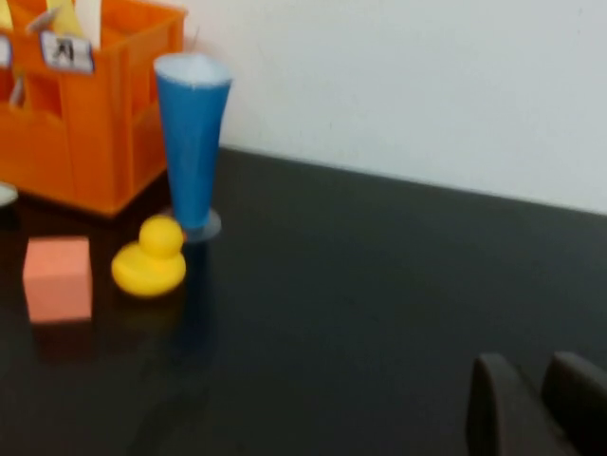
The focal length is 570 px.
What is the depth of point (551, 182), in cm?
59.0
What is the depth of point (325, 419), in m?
0.338
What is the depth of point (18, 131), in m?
0.435
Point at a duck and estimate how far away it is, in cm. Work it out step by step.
Location: (148, 266)
Opposite edges: (127, 293), (180, 231)
Size in pixels = sqrt((180 - 127)^2 + (293 - 231)^2) = 82 px
Actual size: about 5.5 cm
Depth = focal length * actual size / size in pixels = 570 * 5.5 / 82 = 38.2 cm
